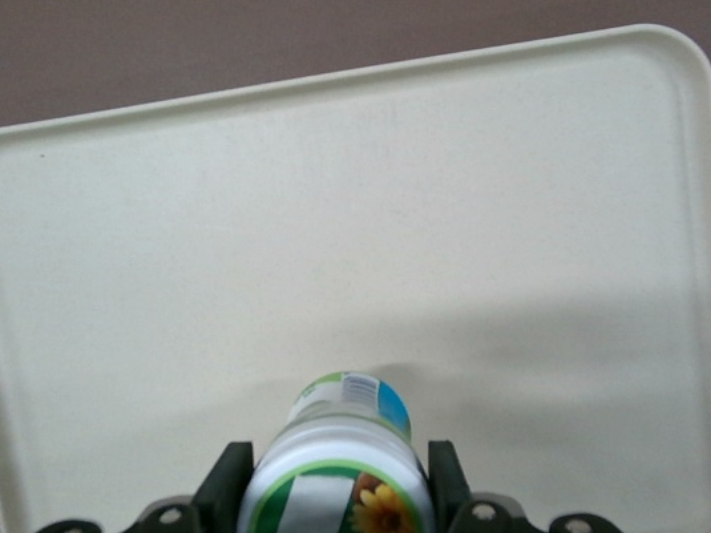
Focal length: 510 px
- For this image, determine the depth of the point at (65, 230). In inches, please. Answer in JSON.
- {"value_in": 10.9}
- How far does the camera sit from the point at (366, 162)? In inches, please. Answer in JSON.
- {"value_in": 10.3}
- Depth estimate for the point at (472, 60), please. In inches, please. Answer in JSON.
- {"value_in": 9.9}
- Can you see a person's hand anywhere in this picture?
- No, none is visible
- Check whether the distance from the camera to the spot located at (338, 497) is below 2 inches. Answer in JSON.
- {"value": false}
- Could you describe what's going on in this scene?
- A black gripper is holding a white plastic container with a colorful label that includes green and a yellow flower. Beyond it is a mostly empty off-white tray with a raised rim and a rounded corner, with soft shadows across it. The tray sits against a plain brownish surface.
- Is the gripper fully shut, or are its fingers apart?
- Apart, around a container
